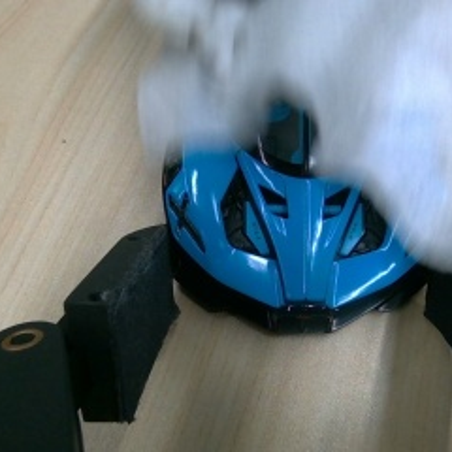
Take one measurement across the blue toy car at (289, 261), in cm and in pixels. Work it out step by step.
Real size: about 4.6 cm
Opposite edges: (206, 149), (337, 326)
Apparent size = sqrt((337 - 206)^2 + (326 - 149)^2) = 220 px
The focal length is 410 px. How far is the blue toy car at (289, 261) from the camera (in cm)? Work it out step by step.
Distance from the camera = focal length * real size / apparent size = 410 * 4.6 / 220 = 8.6 cm
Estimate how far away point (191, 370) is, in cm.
10.0
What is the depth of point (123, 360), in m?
0.065
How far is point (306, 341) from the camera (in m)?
0.102
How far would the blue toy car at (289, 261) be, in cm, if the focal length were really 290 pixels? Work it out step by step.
Distance from the camera = focal length * real size / apparent size = 290 * 4.6 / 220 = 6.1 cm
